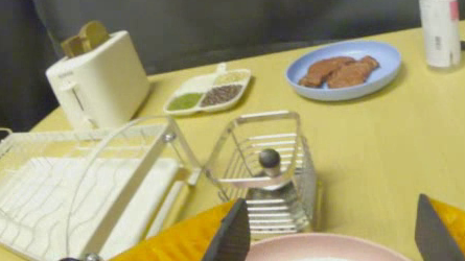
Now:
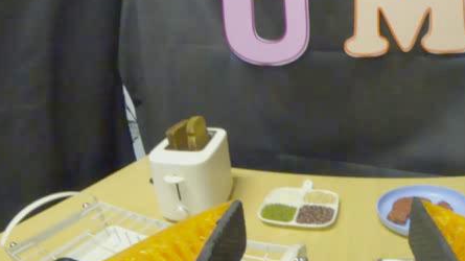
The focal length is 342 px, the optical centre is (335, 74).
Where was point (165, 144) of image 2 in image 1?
[65, 58]
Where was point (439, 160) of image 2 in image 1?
[368, 19]
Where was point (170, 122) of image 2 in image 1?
hidden
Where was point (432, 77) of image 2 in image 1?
out of view
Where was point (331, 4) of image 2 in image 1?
out of view
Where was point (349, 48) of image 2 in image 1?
out of view
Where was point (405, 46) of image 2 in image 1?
out of view
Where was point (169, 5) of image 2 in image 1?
out of view
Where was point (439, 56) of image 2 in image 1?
out of view
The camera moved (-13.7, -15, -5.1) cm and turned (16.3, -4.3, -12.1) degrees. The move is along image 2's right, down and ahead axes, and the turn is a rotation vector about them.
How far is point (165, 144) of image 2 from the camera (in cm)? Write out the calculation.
In image 1: (65, 58)
Lens distortion: too large to triangulate
Depth by eye ≈ 61.4 cm
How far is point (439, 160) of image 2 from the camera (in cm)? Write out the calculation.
In image 1: (368, 19)
Lens distortion: too large to triangulate
Depth by eye ≈ 89.5 cm
